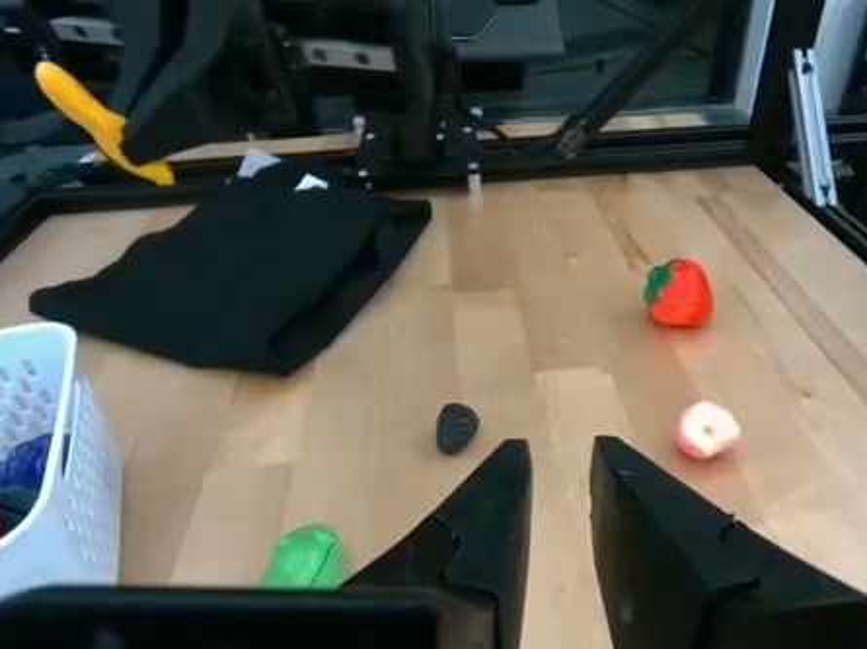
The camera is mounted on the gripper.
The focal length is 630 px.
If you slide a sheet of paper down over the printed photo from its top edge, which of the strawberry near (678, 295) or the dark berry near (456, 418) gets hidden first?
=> the strawberry
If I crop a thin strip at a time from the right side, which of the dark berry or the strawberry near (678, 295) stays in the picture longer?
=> the dark berry
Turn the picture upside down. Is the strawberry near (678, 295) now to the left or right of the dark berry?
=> left
